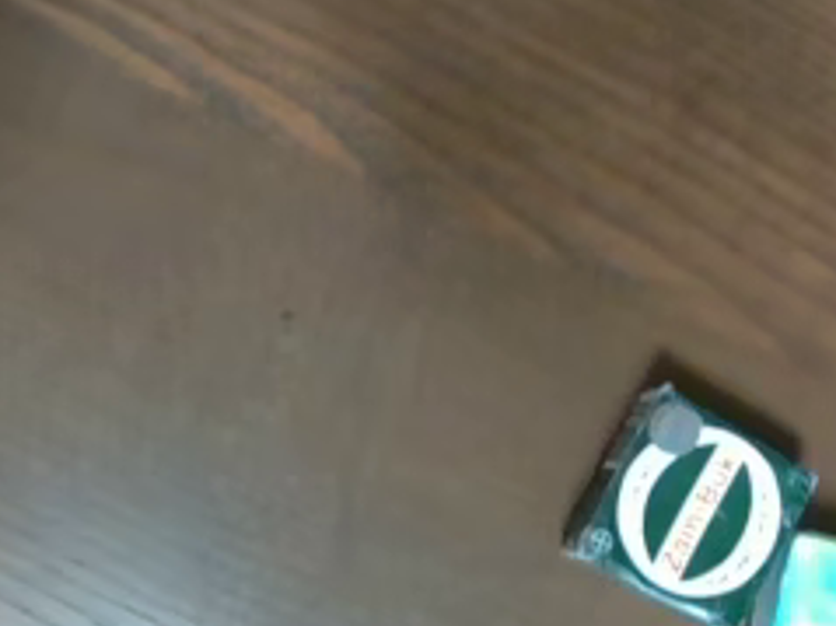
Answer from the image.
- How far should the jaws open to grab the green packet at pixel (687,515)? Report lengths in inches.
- 2.5 inches.
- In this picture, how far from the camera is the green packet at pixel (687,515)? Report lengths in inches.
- 14.8 inches.
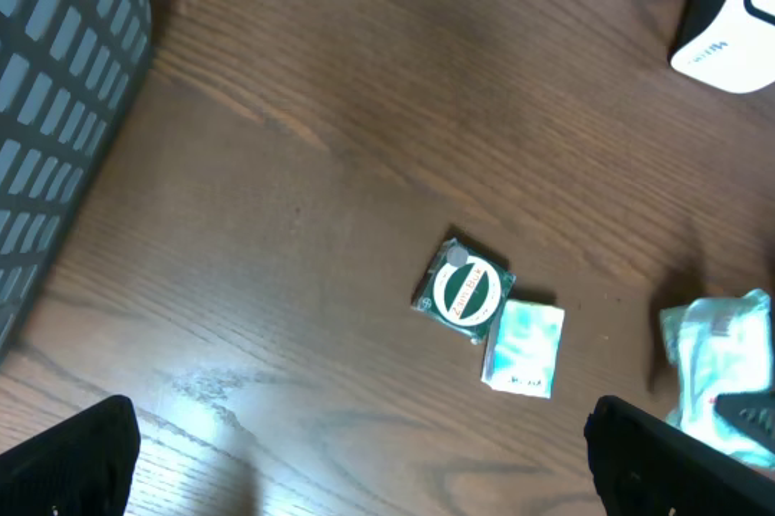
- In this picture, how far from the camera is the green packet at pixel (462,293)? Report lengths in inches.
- 14.8 inches.
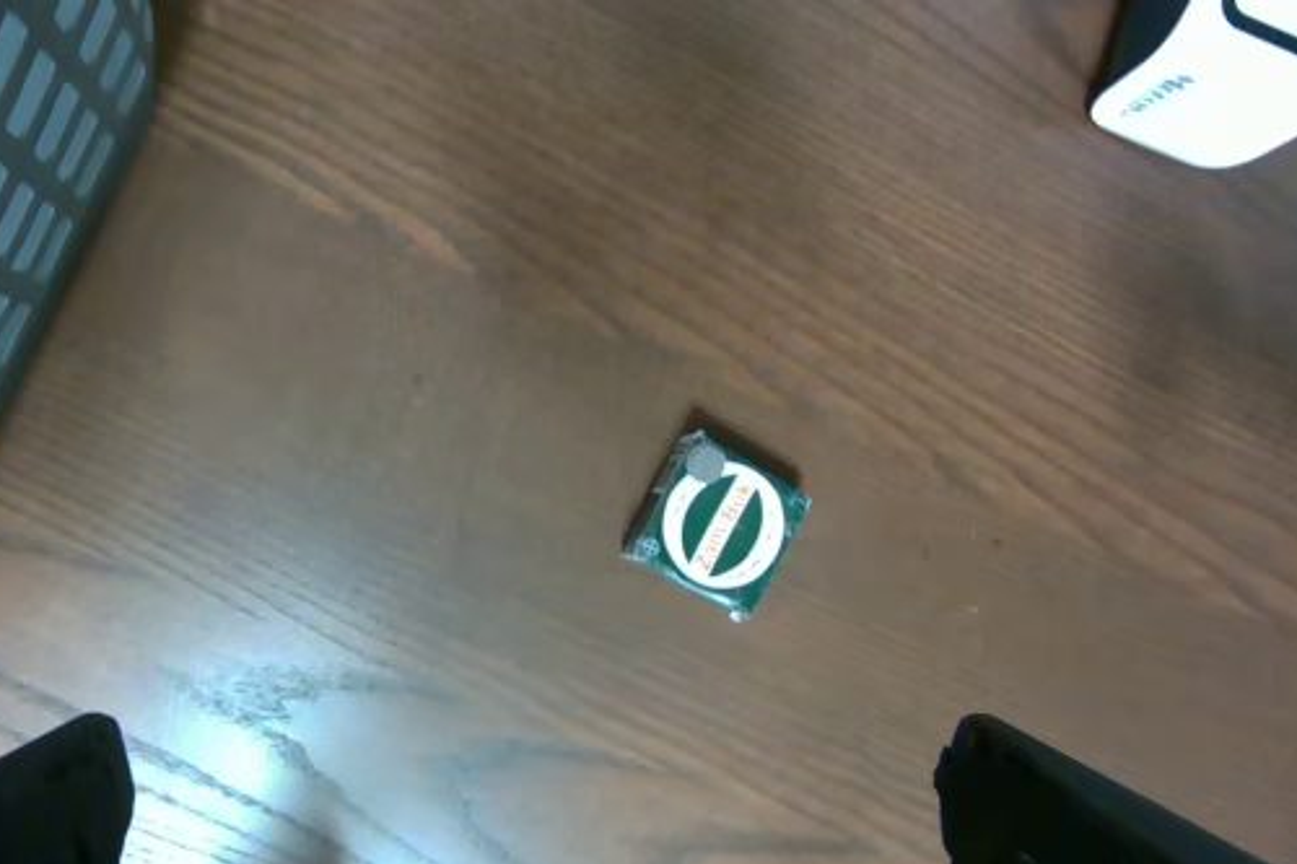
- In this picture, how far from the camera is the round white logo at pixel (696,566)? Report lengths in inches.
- 14.8 inches.
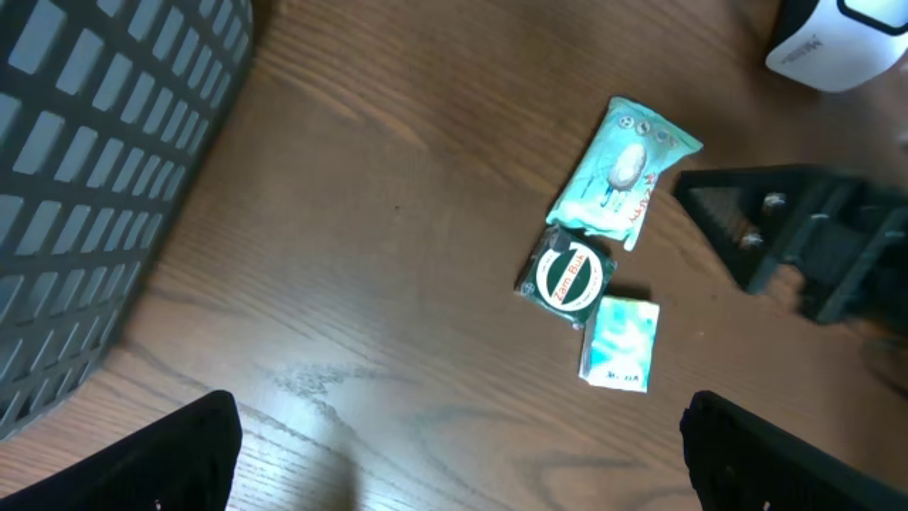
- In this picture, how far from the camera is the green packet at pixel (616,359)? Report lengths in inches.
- 14.8 inches.
